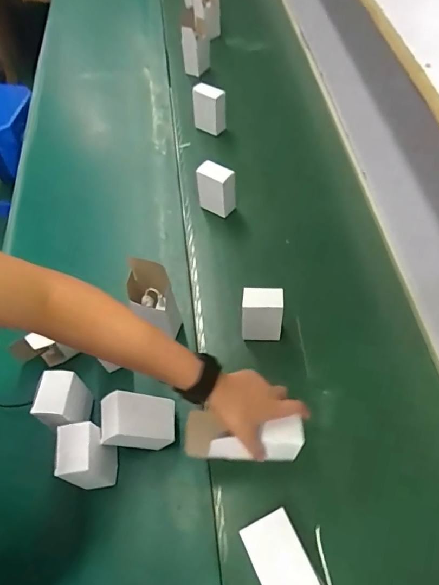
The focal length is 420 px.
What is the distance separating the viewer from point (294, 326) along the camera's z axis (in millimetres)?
730

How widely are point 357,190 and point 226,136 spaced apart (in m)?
0.376

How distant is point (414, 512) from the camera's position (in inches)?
19.35

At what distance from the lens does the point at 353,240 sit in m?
1.021

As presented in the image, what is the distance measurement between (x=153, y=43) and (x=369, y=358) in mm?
1173

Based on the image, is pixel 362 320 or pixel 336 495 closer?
pixel 336 495

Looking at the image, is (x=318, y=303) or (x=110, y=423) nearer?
(x=110, y=423)

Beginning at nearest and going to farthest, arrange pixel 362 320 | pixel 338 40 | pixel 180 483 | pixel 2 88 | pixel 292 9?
1. pixel 180 483
2. pixel 362 320
3. pixel 338 40
4. pixel 292 9
5. pixel 2 88

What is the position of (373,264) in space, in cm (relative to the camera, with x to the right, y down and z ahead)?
(38.7, -6.9, 102.3)

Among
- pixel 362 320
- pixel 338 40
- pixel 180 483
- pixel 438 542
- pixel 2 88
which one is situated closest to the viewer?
pixel 438 542

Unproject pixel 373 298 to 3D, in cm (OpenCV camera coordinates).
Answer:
(40.5, 1.6, 106.1)

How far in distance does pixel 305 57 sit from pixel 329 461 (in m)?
1.266

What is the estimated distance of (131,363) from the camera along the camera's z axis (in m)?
0.454

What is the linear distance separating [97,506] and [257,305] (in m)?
0.366

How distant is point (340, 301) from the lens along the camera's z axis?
110.7 centimetres

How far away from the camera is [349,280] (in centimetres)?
107.3

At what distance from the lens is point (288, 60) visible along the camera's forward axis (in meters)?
1.493

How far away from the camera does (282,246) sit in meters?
1.111

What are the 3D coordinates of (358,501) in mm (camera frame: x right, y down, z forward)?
(187, 282, 519)

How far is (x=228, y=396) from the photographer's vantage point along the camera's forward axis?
0.463 meters

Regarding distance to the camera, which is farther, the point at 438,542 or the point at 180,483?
the point at 180,483

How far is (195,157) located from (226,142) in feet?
0.344

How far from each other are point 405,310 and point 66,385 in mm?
822
